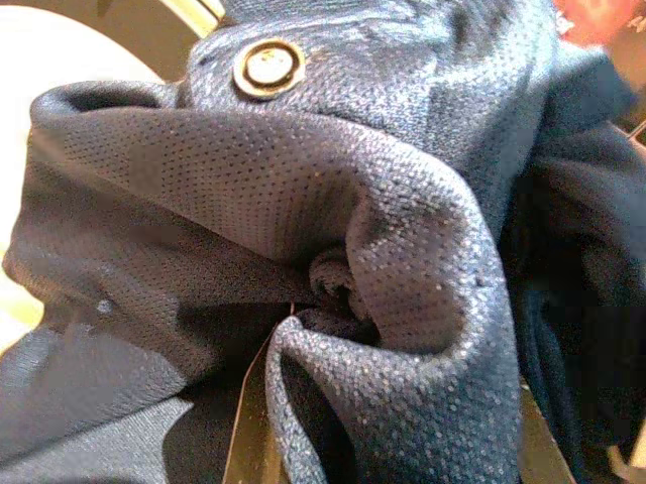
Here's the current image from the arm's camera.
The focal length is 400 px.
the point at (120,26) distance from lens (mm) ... 263
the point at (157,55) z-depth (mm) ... 271
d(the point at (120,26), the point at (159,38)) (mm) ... 26
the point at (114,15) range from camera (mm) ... 260
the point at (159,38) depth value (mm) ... 266
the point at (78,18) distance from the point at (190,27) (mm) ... 74
